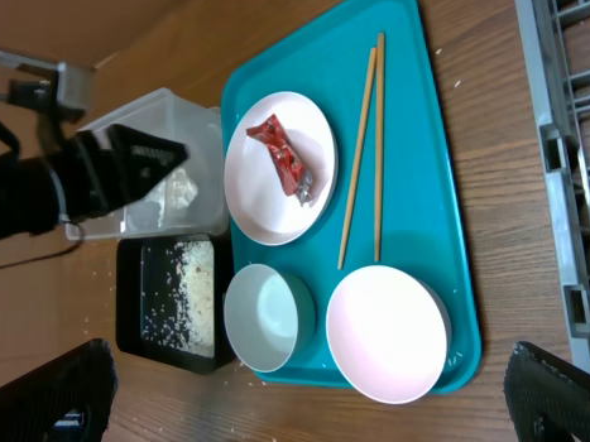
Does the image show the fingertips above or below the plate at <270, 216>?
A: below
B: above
A
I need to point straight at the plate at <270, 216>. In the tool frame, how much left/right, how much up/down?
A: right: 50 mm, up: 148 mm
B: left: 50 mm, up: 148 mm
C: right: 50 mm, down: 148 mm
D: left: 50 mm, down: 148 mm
D
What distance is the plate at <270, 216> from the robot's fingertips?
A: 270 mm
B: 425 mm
B
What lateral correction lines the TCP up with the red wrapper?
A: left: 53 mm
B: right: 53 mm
A
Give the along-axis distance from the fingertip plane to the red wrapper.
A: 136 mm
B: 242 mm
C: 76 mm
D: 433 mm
D
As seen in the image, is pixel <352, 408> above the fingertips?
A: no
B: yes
A
